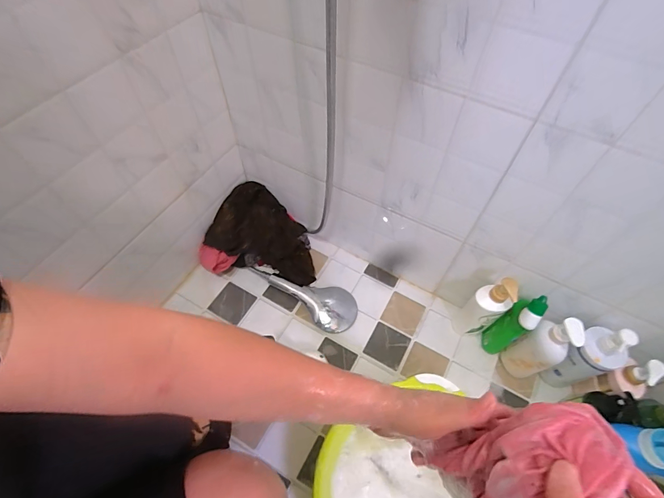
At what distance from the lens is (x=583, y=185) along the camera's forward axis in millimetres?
521

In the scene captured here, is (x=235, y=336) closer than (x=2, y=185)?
Yes

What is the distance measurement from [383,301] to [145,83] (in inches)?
27.87

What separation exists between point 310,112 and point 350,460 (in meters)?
0.699

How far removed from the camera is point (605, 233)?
0.560 m

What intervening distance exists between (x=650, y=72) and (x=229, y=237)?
841 millimetres

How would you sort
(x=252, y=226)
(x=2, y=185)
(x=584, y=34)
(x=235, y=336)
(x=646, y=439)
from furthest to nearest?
(x=252, y=226) → (x=646, y=439) → (x=2, y=185) → (x=584, y=34) → (x=235, y=336)

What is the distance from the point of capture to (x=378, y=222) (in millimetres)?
854

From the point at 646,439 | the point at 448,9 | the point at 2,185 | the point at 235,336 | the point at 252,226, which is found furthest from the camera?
the point at 252,226

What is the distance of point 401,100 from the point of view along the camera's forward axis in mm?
561

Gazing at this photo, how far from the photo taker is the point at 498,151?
21.45 inches

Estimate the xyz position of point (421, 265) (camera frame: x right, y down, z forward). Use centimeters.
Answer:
(23.9, 4.6, 92.2)

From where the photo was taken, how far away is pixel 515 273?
2.384ft

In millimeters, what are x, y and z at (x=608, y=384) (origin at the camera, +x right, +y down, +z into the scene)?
(572, 281, 706)

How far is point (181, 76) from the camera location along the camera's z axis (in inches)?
27.81

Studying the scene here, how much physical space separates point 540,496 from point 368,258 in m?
0.755

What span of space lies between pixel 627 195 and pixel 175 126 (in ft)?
2.651

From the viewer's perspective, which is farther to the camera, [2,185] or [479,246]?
[479,246]

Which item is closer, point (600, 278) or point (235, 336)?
point (235, 336)

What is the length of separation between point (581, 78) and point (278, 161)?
634 millimetres

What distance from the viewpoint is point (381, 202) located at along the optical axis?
0.792 metres

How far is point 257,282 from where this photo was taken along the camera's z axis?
95.6 cm

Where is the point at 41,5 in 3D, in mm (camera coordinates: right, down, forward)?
(-379, -318, 470)
